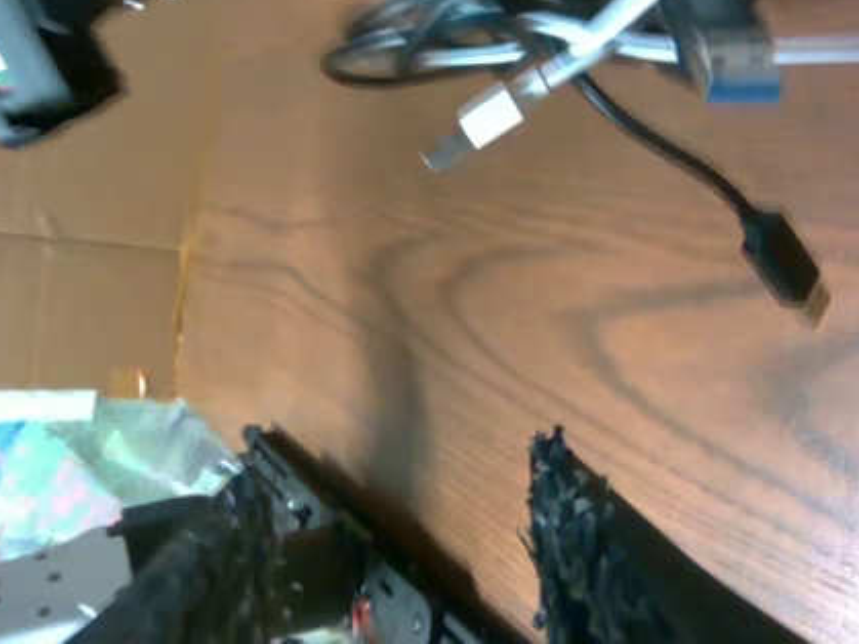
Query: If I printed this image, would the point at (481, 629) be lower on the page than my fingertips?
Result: yes
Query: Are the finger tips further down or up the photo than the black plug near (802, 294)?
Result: down
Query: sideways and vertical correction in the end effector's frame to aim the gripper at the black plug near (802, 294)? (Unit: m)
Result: 0.146 to the right, then 0.031 down
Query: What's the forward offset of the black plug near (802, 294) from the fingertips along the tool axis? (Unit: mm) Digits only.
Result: 134
